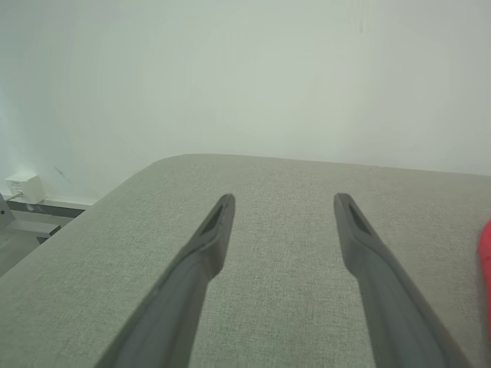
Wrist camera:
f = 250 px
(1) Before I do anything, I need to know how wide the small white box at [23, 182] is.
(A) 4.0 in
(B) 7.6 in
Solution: (A) 4.0 in
